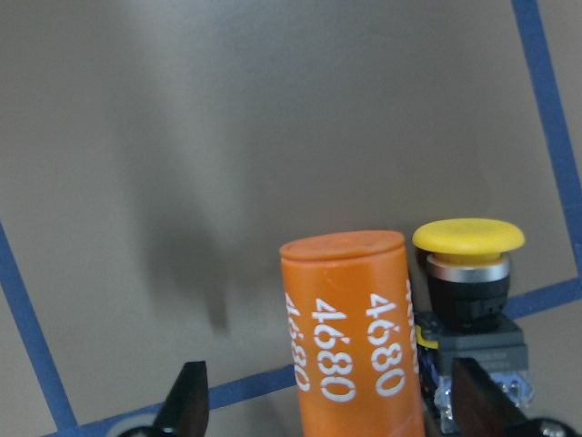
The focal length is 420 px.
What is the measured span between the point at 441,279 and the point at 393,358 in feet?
0.12

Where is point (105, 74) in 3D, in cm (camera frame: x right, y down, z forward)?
(-7.9, -6.1, 17.6)

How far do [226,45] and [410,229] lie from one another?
110mm

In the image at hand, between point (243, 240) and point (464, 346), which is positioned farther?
point (243, 240)

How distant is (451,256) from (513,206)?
46mm

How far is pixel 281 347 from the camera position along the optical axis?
0.19m

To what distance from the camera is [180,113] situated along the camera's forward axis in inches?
7.00

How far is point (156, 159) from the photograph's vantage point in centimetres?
18.0

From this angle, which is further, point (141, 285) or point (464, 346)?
point (141, 285)

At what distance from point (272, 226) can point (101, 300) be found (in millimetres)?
82

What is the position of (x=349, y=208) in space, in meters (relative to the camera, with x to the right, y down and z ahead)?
(0.024, -0.005, 0.182)

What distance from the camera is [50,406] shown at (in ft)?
0.62

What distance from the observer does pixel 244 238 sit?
0.18 meters

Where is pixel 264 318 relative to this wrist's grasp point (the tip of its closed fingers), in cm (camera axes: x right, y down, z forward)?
(-2.5, -1.4, 2.6)

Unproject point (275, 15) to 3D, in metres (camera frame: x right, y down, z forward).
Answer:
(-0.008, -0.085, 0.174)

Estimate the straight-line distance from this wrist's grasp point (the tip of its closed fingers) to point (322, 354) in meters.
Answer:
0.02

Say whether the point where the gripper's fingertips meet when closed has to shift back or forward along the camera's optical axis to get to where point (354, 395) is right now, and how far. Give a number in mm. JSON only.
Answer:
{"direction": "back", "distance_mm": 19}

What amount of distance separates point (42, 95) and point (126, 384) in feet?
0.43

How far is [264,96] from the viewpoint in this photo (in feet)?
0.58

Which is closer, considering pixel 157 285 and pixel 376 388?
pixel 376 388

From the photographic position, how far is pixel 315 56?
0.576 ft

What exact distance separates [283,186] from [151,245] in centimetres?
6.3

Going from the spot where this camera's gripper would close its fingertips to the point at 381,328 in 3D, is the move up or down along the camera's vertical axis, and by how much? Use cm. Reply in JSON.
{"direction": "up", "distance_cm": 2.2}

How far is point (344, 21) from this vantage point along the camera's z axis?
0.17 metres

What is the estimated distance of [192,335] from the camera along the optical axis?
0.19 m
